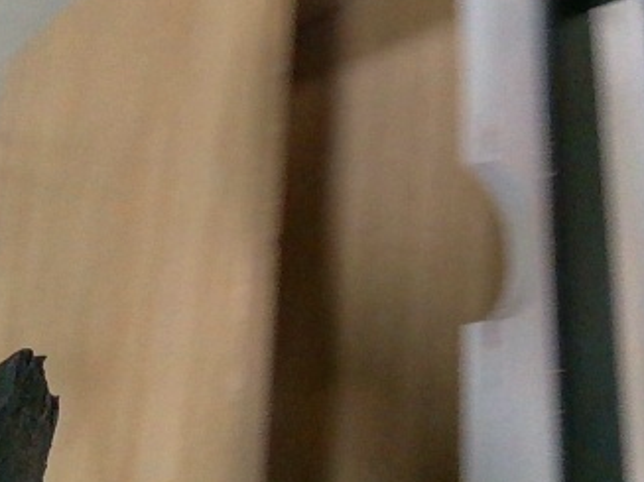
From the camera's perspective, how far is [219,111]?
0.309 m

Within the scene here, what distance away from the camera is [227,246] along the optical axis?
0.283 meters

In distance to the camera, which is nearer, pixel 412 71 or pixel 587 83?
pixel 587 83

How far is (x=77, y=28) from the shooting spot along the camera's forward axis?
48.7 cm

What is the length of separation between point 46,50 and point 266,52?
0.245m

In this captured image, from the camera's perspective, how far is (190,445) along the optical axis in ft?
0.878

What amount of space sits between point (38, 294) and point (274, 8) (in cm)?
22.5

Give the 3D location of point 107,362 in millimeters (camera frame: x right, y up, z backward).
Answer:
(-91, -52, -329)

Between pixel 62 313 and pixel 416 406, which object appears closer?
pixel 416 406

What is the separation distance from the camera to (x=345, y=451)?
0.313 metres

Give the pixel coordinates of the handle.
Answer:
(585, 327)

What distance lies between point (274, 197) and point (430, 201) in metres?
0.069

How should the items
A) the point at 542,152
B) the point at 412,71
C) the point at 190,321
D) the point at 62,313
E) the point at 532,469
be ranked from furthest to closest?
the point at 62,313 → the point at 412,71 → the point at 190,321 → the point at 542,152 → the point at 532,469

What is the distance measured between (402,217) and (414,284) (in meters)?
0.029

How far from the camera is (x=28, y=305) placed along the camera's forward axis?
0.433m

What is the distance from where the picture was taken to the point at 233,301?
0.272 m

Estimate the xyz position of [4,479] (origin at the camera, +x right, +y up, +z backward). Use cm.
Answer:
(-3.5, -2.6, -8.4)

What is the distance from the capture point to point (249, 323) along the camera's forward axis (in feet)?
0.859
